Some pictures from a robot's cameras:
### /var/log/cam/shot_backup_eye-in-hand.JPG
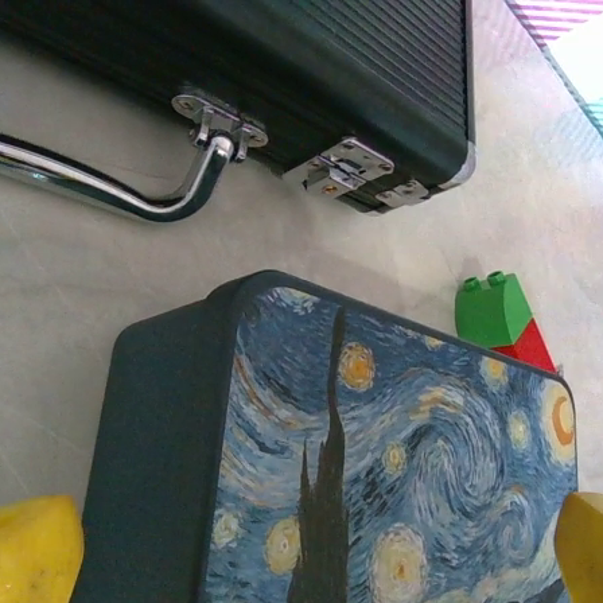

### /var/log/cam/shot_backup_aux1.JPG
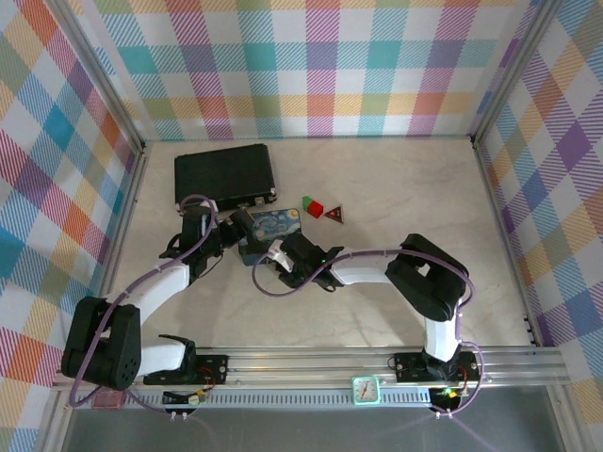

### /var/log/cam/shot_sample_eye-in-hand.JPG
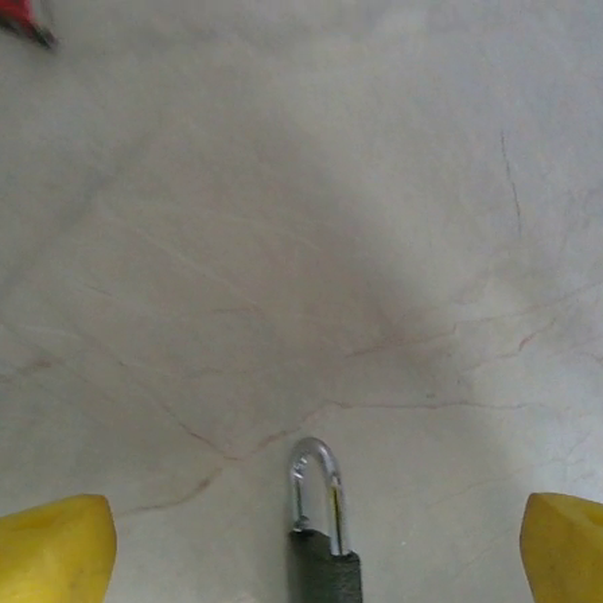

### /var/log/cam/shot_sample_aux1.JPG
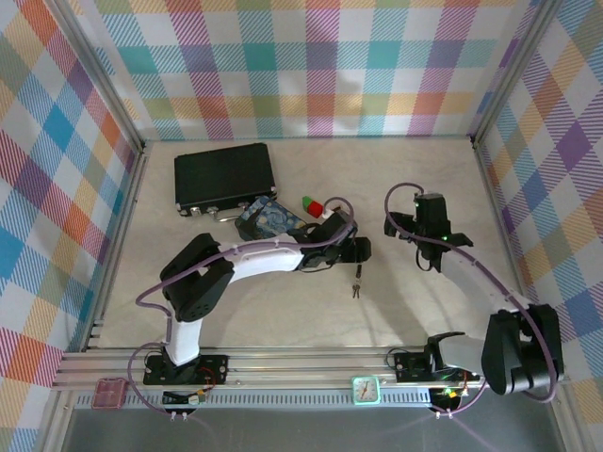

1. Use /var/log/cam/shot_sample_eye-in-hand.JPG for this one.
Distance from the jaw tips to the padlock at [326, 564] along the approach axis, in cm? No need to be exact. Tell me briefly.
The approach depth from the fingertips to the padlock at [326, 564] is about 3 centimeters.
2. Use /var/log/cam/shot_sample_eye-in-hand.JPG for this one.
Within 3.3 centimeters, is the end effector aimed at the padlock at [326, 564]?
Nope
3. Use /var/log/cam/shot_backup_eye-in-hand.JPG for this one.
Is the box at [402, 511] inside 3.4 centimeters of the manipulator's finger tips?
Nope
